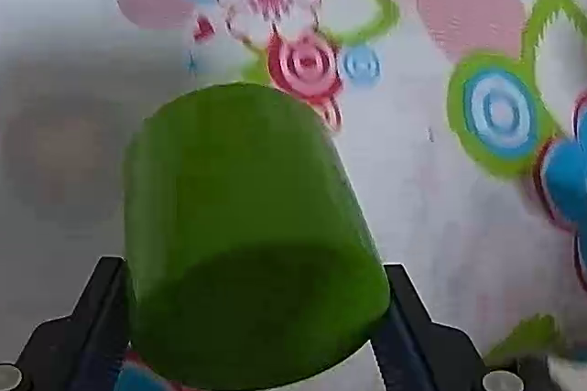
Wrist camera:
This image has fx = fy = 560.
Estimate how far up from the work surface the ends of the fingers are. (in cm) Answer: 6
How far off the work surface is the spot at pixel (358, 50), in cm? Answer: 0
